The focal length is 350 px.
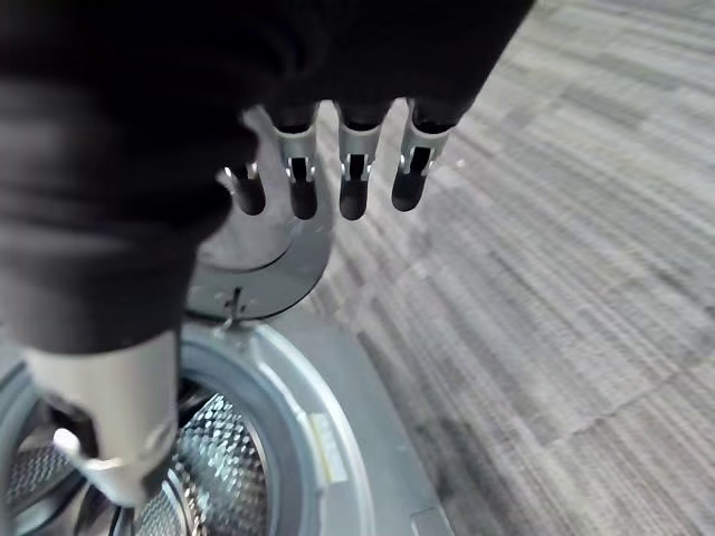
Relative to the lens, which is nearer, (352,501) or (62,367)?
(62,367)

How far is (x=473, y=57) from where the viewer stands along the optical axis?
0.252 feet

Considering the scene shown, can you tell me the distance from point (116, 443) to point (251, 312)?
0.334 m

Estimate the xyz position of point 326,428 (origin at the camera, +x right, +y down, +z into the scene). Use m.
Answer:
(-0.030, 0.181, 0.451)

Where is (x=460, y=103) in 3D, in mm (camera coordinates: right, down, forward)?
(28, -47, 89)

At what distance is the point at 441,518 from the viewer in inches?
19.27

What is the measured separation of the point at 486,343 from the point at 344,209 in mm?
436

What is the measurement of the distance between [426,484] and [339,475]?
0.169 metres

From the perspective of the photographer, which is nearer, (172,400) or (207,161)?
(207,161)

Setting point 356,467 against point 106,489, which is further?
point 356,467

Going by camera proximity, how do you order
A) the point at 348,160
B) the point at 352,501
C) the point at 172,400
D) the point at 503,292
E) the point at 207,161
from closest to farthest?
1. the point at 207,161
2. the point at 172,400
3. the point at 348,160
4. the point at 352,501
5. the point at 503,292

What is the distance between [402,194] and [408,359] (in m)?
0.491

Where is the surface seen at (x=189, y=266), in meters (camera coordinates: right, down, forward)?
(-0.033, -0.004, 0.072)

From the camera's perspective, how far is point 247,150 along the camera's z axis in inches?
2.63

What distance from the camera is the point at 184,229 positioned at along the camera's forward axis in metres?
0.064

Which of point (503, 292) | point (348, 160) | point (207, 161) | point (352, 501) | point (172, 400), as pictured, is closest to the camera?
point (207, 161)

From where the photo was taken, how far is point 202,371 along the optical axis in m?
0.430

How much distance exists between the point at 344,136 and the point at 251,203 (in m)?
0.070

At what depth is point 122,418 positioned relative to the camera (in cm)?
9.7

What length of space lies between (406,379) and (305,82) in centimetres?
58.2

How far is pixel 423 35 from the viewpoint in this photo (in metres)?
0.070

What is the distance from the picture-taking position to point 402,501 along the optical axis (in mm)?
457

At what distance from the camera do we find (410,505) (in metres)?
0.462
